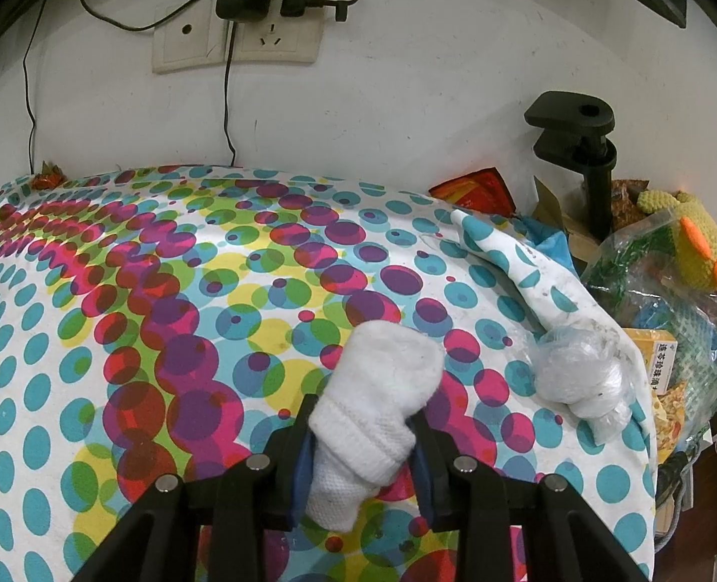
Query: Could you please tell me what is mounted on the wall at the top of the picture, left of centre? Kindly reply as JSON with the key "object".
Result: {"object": "electrical wall sockets"}
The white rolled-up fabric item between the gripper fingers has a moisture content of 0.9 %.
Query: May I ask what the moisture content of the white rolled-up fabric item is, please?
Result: 0.9 %
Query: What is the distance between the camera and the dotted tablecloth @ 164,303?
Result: ~152 mm
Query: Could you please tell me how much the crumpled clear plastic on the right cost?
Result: Sorry, the photo can't show its price.
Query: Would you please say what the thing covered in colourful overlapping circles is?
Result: It is a cloth covering with a multicoloured dot pattern, spread over a surface like a tablecloth.
